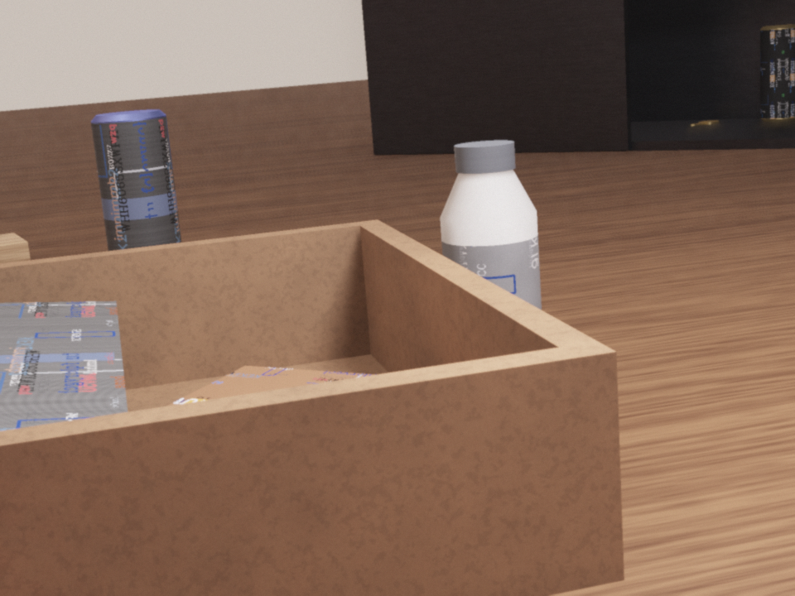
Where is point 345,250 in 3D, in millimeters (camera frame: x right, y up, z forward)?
(-28, 26, 610)

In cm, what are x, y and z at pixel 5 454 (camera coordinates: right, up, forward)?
(-10.4, -4.1, 30.0)

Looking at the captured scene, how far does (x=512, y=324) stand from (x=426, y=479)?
0.078 metres

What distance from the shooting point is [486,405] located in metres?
0.333

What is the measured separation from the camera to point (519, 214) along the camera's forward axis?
55.6cm

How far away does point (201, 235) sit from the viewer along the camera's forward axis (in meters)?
1.097

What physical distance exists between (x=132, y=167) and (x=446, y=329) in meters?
0.399

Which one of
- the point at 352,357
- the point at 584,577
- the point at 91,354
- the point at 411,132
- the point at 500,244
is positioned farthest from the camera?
the point at 411,132

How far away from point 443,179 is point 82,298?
2.756 feet

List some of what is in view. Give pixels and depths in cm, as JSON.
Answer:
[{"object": "can", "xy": [136, 179], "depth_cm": 79.8}]

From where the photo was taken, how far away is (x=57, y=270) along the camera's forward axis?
22.58 inches

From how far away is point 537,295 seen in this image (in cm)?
57.3

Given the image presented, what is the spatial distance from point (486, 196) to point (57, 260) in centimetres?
21.9

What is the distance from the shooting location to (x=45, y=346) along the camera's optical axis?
0.465m

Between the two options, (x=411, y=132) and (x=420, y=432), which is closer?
(x=420, y=432)

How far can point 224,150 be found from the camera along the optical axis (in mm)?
2018

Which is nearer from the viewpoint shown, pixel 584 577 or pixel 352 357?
pixel 584 577

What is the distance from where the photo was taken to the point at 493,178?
557 mm
